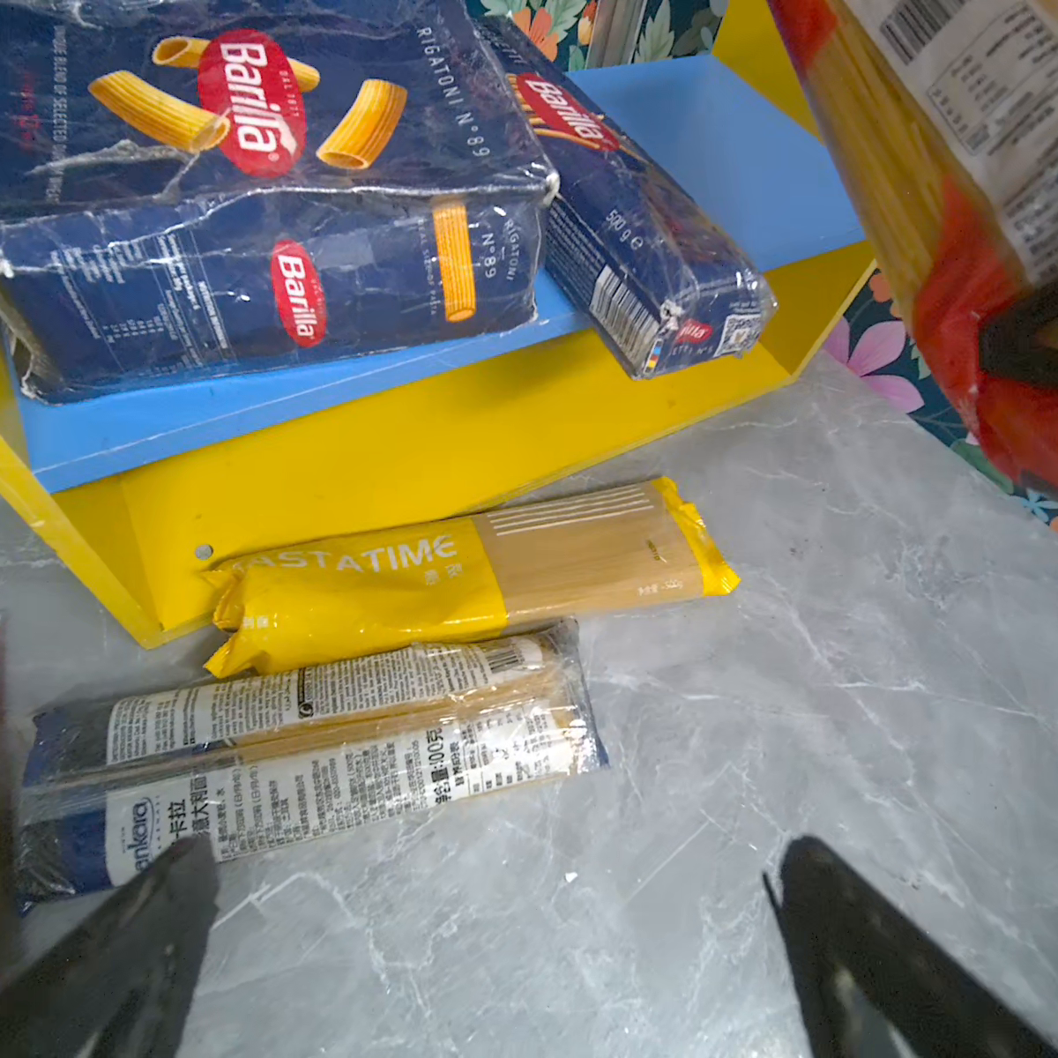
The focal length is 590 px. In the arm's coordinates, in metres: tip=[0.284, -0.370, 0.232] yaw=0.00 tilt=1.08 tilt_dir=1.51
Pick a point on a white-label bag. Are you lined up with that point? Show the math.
White-label bag: pixel (312, 761)
Going straight down, the gripper lands at: (435, 944)
Gap right in the image ≈ -0.062 m
Gap up in the image ≈ 0.065 m
Image right, in the arm's axes = (cos(yaw), sin(yaw)) = (cos(0.00), sin(0.00)) = (1.000, 0.000)
Image up, in the arm's axes = (-sin(yaw), cos(yaw)) = (0.000, 1.000)
Move = gap right · image right + gap up · image up = -0.062 · (1.000, 0.000) + 0.065 · (0.000, 1.000) = (-0.062, 0.065) m
Target = tip + move = (0.284, -0.370) + (-0.062, 0.065) = (0.222, -0.305) m
Distance to move = √((-0.062)² + 0.065²) = 0.090 m
Lined up (within 0.02 m)? 0.090 ≥ 0.02, so no
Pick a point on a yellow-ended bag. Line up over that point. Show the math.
Yellow-ended bag: pixel (468, 578)
Going straight down, the gripper lands at: (435, 944)
Gap right in the image ≈ 0.007 m
Gap up in the image ≈ 0.157 m
Image right, in the arm's axes = (cos(yaw), sin(yaw)) = (cos(0.00), sin(0.00)) = (1.000, 0.000)
Image up, in the arm's axes = (-sin(yaw), cos(yaw)) = (0.000, 1.000)
Move = gap right · image right + gap up · image up = 0.007 · (1.000, 0.000) + 0.157 · (0.000, 1.000) = (0.007, 0.157) m
Target = tip + move = (0.284, -0.370) + (0.007, 0.157) = (0.291, -0.213) m
Distance to move = √(0.007² + 0.157²) = 0.157 m
Lined up before moving (within 0.02 m)? 0.157 ≥ 0.02, so no
